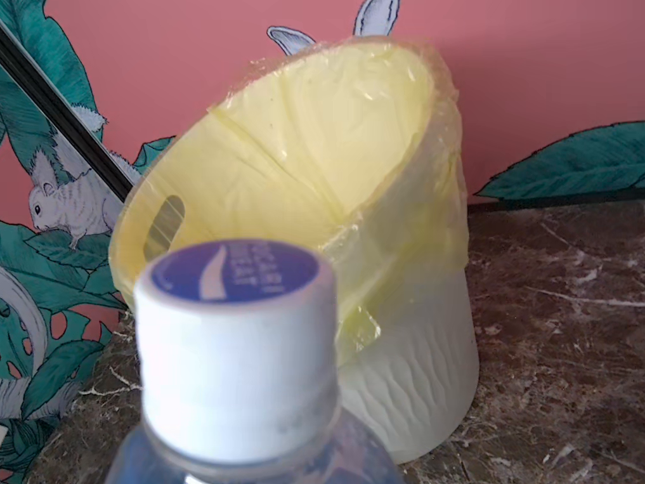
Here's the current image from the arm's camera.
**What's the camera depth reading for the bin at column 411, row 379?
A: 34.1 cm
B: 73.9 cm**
A: 34.1 cm

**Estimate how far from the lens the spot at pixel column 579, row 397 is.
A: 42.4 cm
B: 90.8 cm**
A: 42.4 cm

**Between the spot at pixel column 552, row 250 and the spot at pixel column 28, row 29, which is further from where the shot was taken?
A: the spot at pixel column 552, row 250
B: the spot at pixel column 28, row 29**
B: the spot at pixel column 28, row 29

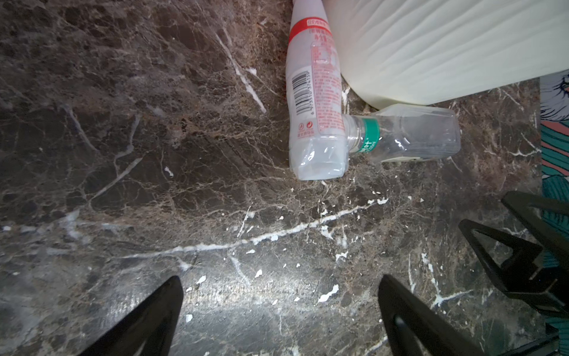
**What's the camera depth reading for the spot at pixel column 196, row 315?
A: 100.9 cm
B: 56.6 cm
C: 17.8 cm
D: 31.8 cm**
C: 17.8 cm

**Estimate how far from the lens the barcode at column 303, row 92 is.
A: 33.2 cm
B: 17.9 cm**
B: 17.9 cm

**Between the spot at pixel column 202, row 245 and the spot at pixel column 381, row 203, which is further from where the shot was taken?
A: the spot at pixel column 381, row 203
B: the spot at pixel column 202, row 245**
A: the spot at pixel column 381, row 203

